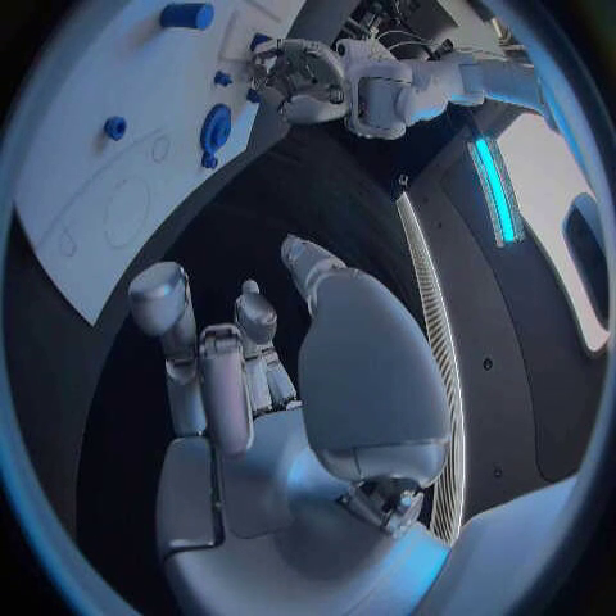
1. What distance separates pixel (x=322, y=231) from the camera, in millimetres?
1054
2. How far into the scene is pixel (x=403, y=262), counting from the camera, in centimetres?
170.1
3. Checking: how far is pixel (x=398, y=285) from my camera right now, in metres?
1.421
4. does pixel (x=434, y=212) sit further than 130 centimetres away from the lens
yes
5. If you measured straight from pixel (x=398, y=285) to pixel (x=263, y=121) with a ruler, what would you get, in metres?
1.468
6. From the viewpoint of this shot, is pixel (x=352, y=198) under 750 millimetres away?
no
